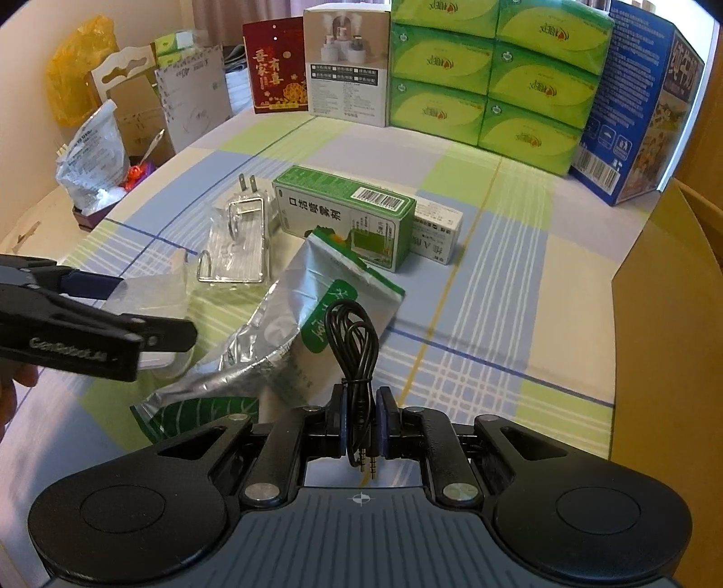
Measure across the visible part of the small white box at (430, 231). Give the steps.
Physical span ≈ 4.6 cm
Edges: (422, 256), (440, 204)
Span in pixels = √((440 − 422)² + (256 − 204)²) = 55 px
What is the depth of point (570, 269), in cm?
27.5
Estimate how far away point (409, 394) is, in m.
0.210
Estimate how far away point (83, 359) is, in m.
0.094
